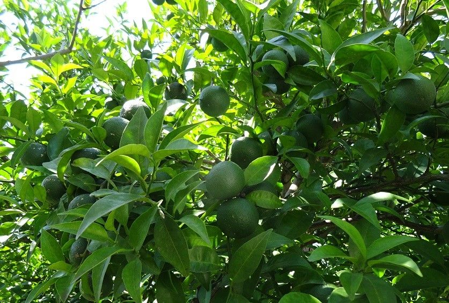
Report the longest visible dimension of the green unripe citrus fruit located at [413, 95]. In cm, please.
About 5.9 centimetres
